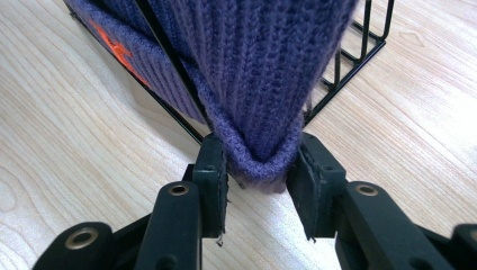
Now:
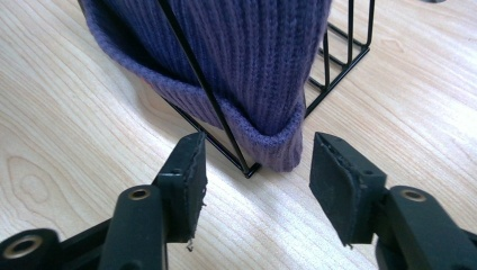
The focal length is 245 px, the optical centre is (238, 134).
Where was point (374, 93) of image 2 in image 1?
[389, 94]
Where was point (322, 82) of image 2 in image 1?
[331, 80]
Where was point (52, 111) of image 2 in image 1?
[24, 106]
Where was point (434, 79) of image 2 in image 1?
[458, 78]
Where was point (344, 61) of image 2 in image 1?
[357, 55]
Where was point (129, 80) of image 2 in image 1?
[113, 72]
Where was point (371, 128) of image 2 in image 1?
[385, 134]
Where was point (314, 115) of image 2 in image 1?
[320, 117]
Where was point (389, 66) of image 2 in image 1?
[407, 63]
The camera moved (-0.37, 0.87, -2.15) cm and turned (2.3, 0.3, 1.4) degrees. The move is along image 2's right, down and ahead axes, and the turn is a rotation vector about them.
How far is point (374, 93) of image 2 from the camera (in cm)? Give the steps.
Match in image 1: (389, 94)
Lens distortion: small
Without the rotation = (389, 94) rotated by (-2.3, -0.3, -1.4) degrees = (385, 101)
Shift in x = 385 − 374 = 11 px
Pixels from centre = 385 − 238 = 147 px
Depth = (focal length × move right − pixels from centre × move ahead) ÷ shift = (245 × (-0.37) − 147 × (-2.15)) ÷ 11 = (-90.65 − (-316.05)) ÷ 11 = 225.4 ÷ 11 = 20.5 cm
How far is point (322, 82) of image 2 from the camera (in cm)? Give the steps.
Match in image 1: (331, 80)
Lens distortion: small
Without the rotation = (331, 80) rotated by (-2.3, -0.3, -1.4) degrees = (328, 88)
Shift in x = 328 − 322 = 6 px, too small to triangulate
Estimated depth ≈ 20.0 cm
